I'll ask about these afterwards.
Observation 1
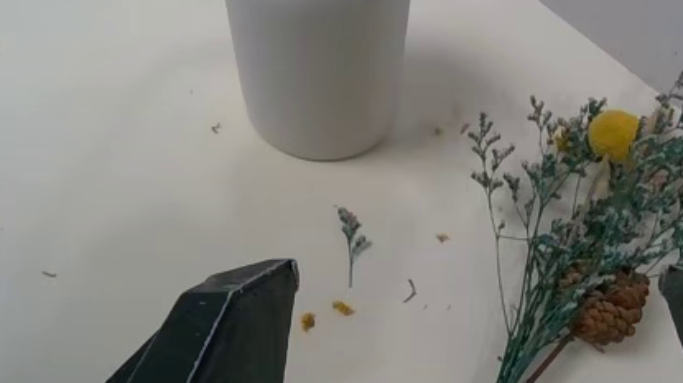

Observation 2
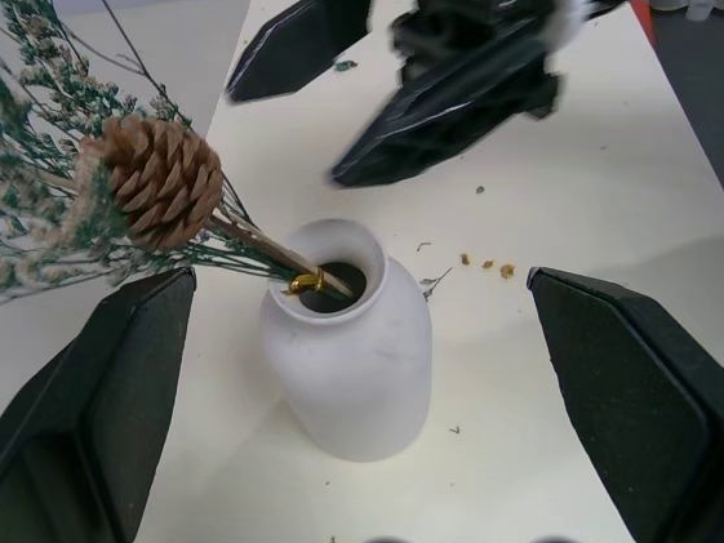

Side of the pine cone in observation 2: left.
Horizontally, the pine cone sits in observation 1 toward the right.
